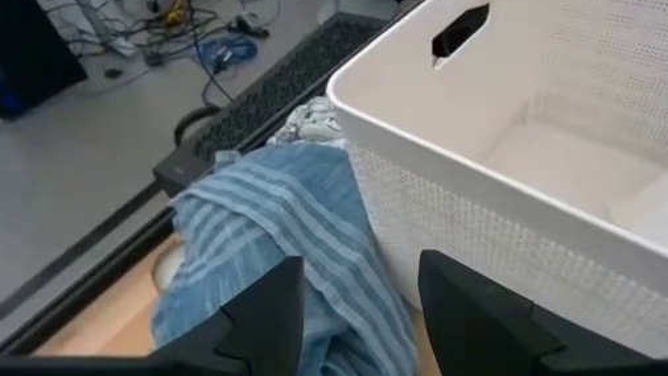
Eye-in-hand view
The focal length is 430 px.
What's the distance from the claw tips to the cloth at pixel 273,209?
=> 20.1 cm
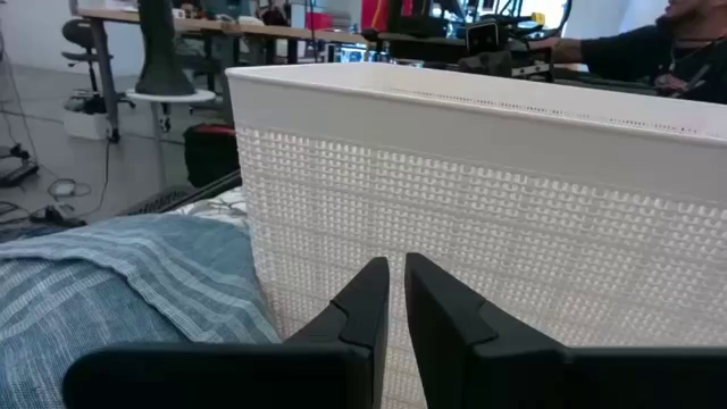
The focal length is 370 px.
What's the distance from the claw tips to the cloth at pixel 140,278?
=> 14.2 cm
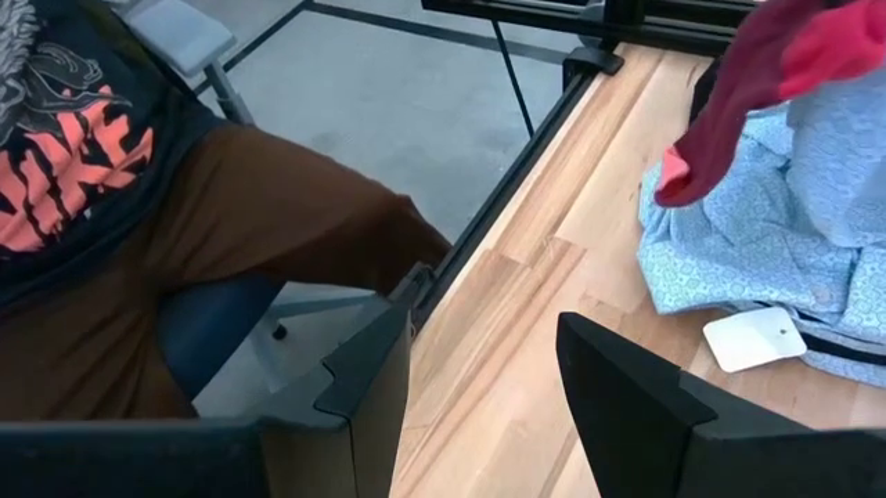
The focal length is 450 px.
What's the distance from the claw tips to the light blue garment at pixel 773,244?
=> 28.7 cm
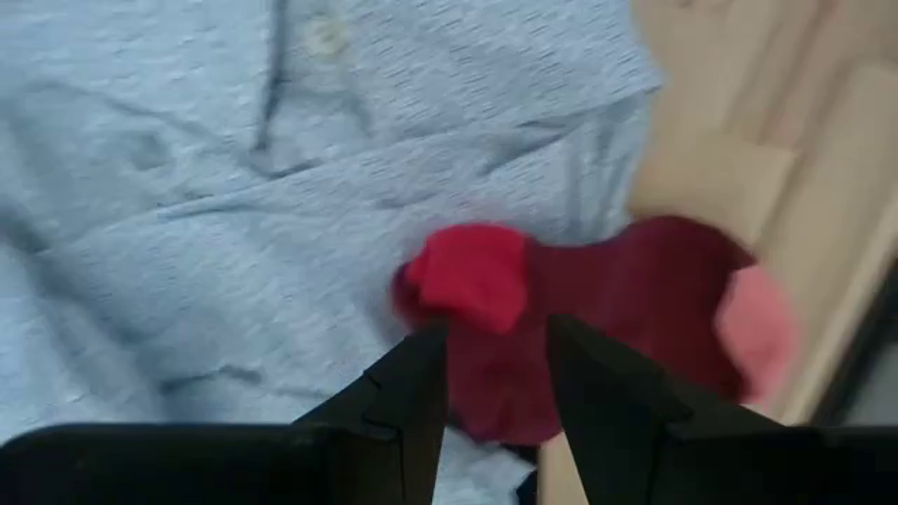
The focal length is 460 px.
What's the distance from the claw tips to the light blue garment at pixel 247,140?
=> 9.1 cm
